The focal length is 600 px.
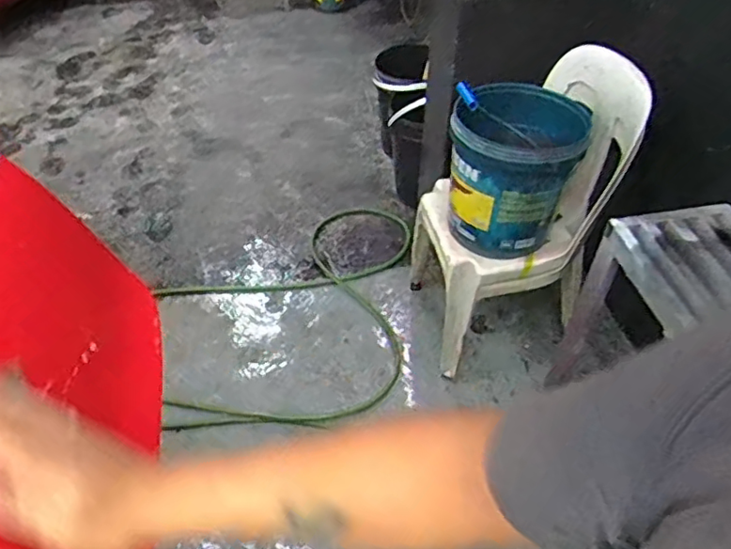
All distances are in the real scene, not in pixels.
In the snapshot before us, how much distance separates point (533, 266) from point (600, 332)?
0.585 m

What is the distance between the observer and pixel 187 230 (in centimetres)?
226.9

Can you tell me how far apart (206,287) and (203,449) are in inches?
25.28

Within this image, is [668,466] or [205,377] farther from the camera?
[205,377]

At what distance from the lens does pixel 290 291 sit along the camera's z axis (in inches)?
79.84

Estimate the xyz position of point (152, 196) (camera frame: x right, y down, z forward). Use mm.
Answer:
(-853, -311, 2404)

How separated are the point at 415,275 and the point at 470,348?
1.061 ft

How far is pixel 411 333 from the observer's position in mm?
1939

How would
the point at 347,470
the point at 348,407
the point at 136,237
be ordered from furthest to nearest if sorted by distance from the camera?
1. the point at 136,237
2. the point at 348,407
3. the point at 347,470

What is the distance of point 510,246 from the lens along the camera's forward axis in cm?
147.6

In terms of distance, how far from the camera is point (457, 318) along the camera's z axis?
5.402 feet

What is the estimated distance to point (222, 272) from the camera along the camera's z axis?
2.135m

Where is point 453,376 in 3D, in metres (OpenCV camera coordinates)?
(0.262, 0.304, 1.787)

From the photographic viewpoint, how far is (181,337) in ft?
6.317

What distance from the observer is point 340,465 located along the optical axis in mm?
428

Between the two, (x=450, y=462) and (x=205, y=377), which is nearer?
(x=450, y=462)

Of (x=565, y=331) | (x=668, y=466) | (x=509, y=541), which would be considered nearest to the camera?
(x=668, y=466)

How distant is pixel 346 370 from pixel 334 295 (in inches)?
11.16

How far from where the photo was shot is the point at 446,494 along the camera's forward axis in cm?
39.6

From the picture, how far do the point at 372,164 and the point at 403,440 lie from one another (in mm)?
2197

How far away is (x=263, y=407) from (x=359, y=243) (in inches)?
27.17

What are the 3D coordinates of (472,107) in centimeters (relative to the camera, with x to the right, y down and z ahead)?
(23.6, -37.0, 132.9)

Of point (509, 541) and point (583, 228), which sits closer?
point (509, 541)
